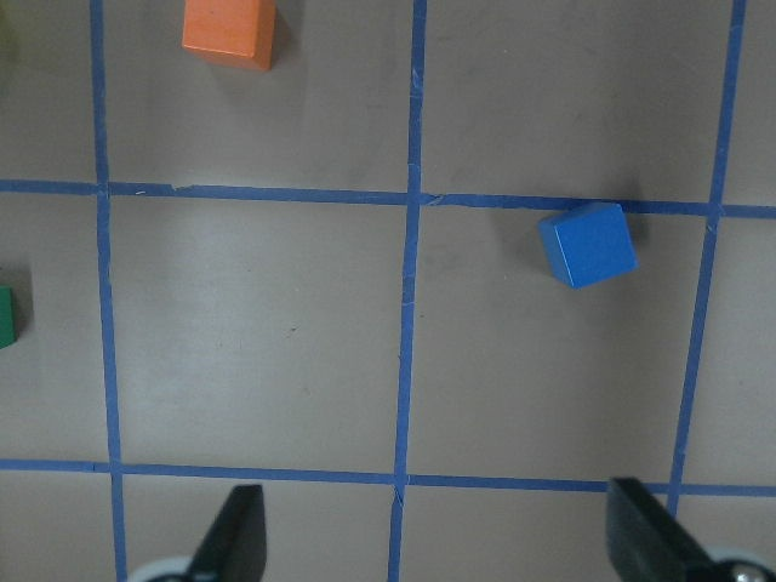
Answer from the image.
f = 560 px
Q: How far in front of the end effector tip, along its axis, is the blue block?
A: 9.7in
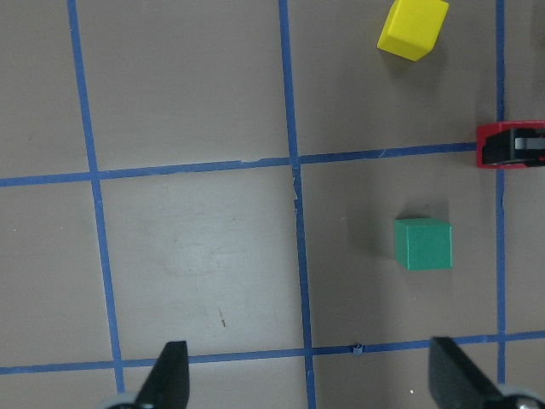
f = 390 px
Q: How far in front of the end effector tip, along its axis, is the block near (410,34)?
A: 10.4in
